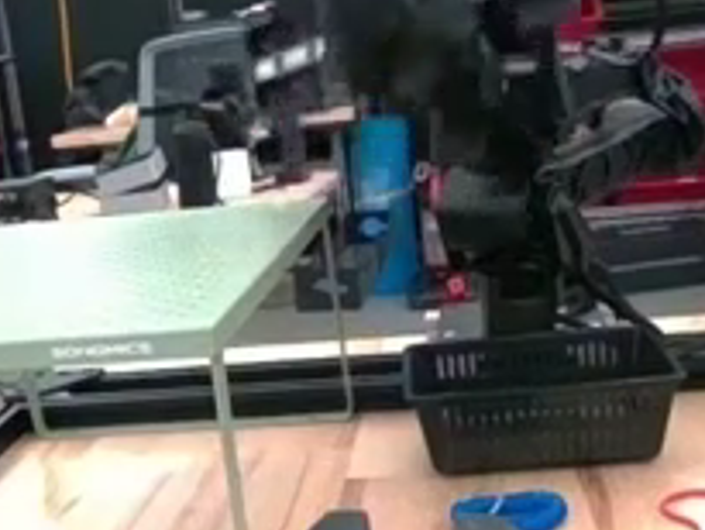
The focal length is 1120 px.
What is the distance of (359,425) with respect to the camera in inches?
29.24

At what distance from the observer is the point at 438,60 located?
1.936 ft

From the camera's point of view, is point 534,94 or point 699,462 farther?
point 534,94

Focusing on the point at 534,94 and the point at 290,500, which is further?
the point at 534,94

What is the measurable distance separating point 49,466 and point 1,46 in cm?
394.8

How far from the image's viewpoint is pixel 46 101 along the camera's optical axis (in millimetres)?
4513

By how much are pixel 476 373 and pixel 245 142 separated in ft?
5.973

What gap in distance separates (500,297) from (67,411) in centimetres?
32.2

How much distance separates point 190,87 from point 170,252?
2.466 m

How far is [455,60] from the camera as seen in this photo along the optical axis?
59.5 cm

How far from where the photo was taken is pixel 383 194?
12.048ft

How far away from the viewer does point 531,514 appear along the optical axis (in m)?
0.572

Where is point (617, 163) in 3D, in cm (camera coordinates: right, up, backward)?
(19.4, 7.3, -83.8)

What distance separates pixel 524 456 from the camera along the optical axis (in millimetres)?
636

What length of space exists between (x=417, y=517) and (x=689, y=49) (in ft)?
11.138

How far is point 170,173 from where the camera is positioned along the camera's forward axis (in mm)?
2302

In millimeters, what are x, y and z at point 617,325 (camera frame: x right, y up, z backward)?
(172, -40, -735)

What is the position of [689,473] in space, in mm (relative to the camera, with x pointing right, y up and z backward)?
(186, -116, -614)

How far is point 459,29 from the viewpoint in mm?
571

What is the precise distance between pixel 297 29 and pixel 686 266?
133.61 inches

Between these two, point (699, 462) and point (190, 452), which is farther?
point (190, 452)
